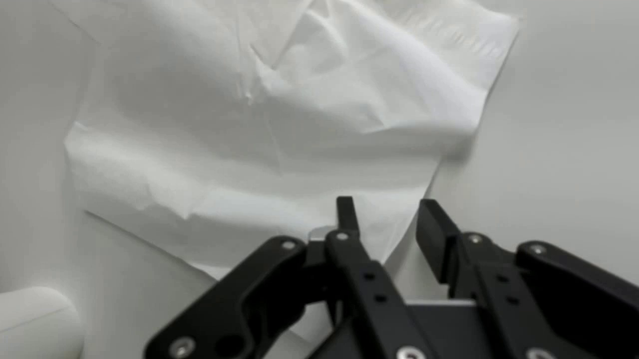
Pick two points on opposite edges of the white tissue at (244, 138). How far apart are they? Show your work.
True size ~ 24.3 cm
Edge pixels: (67, 138), (468, 138)
Apparent size = 468 - 67 = 401 px
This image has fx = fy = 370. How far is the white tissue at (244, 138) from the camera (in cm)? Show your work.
Distance from the camera = focal length * true size / apparent size = 370 * 24.3 / 401 = 22.4 cm
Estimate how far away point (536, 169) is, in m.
0.200
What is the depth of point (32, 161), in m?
0.234
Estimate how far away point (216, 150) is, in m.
0.221
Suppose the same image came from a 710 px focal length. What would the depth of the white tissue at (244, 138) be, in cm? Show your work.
Distance from the camera = focal length * true size / apparent size = 710 * 24.3 / 401 = 43.0 cm
